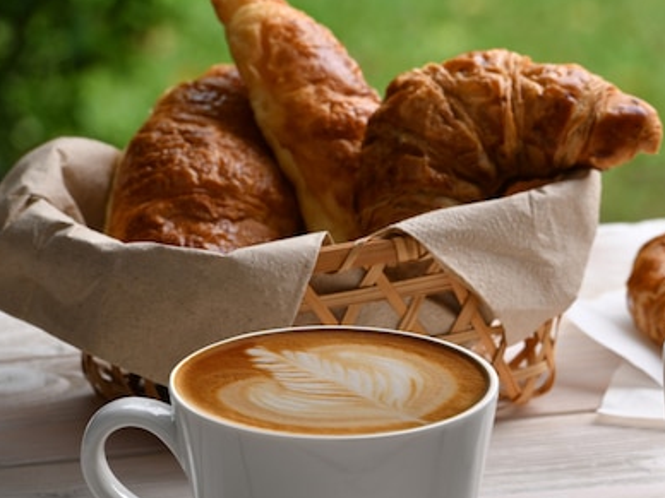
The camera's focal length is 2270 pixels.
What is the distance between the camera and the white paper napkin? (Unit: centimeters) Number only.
90.7
